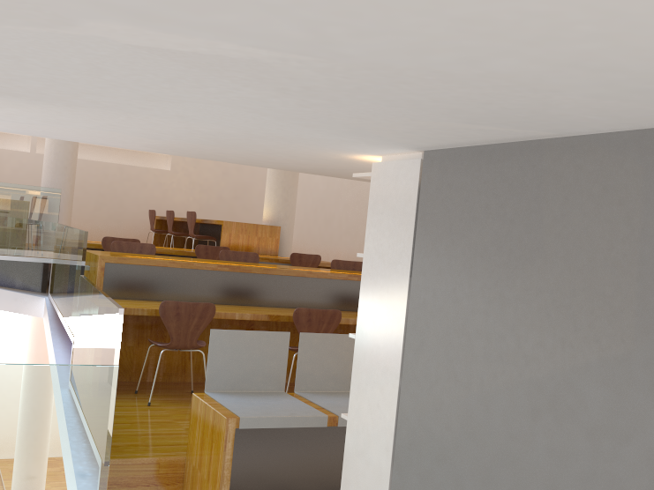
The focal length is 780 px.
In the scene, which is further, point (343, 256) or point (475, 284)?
point (343, 256)

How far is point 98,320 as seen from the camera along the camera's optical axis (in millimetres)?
4452

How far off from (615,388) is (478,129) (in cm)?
79

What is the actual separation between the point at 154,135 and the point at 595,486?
6.83 feet

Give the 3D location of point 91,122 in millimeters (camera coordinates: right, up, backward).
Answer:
(-882, 461, -2904)

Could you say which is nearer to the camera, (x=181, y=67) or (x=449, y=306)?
(x=181, y=67)

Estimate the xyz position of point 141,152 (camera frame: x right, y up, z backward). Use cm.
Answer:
(-305, 153, -1279)

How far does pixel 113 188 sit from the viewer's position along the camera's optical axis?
12391 mm

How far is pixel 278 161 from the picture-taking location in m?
3.79

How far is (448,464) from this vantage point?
2544 mm

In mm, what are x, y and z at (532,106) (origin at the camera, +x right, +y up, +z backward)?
(472, 319, -1806)

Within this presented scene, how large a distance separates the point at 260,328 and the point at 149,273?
1.00 m

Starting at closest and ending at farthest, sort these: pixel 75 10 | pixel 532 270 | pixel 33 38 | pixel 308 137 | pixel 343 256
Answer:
pixel 75 10
pixel 33 38
pixel 532 270
pixel 308 137
pixel 343 256

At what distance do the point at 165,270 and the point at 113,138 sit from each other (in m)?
2.57

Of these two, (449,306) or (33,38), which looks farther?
(449,306)

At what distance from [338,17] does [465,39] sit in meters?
0.22

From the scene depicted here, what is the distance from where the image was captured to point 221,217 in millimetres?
13255

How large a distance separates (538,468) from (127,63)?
5.00ft

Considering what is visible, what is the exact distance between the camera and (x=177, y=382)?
5916 mm

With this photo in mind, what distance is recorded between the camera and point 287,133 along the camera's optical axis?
8.86 ft

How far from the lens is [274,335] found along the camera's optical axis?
4243mm

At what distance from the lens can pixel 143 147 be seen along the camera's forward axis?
12.2ft

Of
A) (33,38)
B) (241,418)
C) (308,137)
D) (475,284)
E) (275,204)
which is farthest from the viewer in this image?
(275,204)
